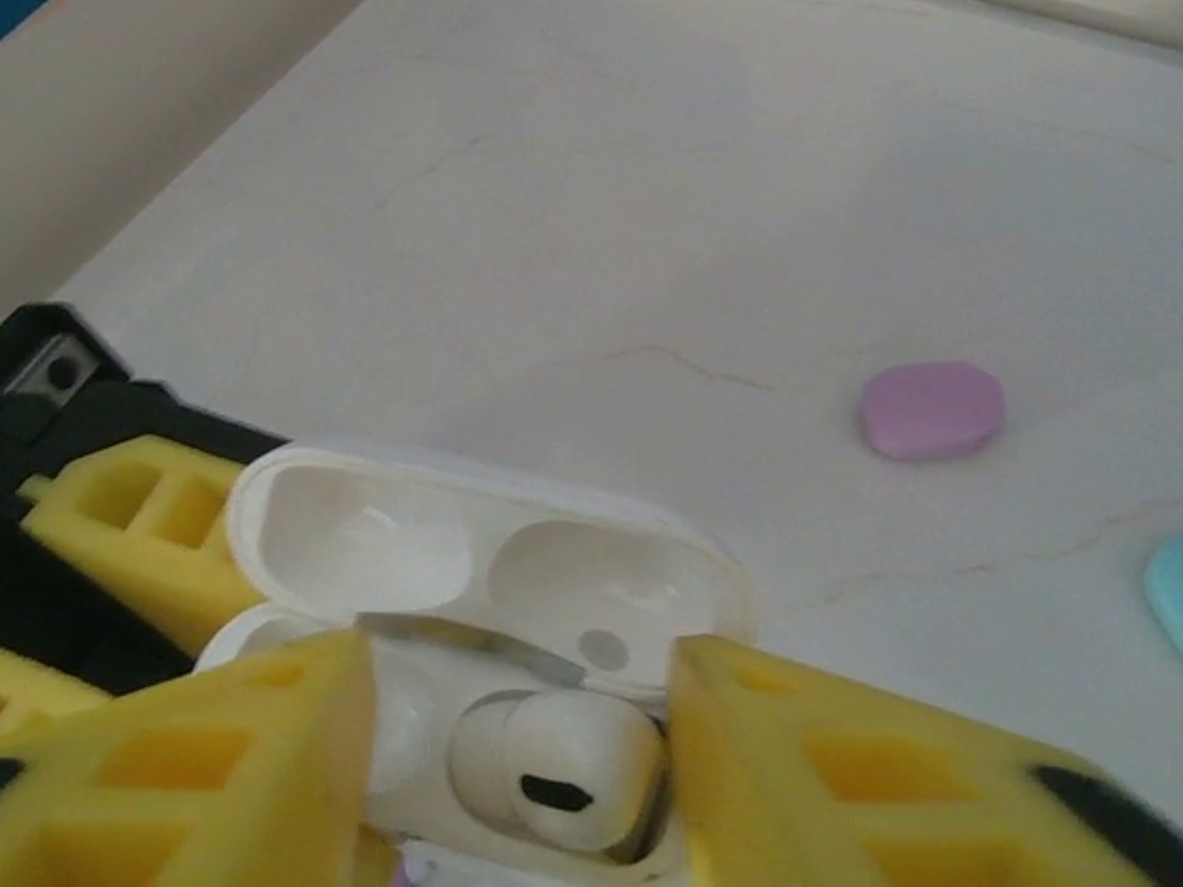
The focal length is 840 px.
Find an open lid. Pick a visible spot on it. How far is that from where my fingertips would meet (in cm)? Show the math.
Where the fingertips would meet: pixel (521, 674), depth ≈ 9.4 cm
Open lid: pixel (492, 555), depth ≈ 9.2 cm
Ahead = object depth − fingertip depth = 9.2 − 9.4 = -0.2 cm
Right of the fingertips ≈ -0.3 cm
Down from the fingertips ≈ -1.4 cm
Straight-line distance = √(ahead² + right² + down²) = √((-0.2)² + (-0.3)² + (-1.4)²) = 1.4 cm
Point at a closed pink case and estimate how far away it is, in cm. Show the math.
Position in the image: (930, 409)
Opposite edges: (931, 364), (931, 460)
Apparent size = 460 − 364 = 96 px
True size ≈ 4.4 cm
Depth = focal length × true size / apparent size = 840 × 4.4 / 96 = 38.5 cm
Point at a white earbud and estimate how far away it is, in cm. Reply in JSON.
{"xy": [557, 769], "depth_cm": 8.4}
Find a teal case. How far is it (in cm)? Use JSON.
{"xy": [1179, 598], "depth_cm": 31.4}
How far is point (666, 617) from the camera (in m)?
0.093
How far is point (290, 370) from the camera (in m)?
0.522
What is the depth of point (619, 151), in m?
0.535
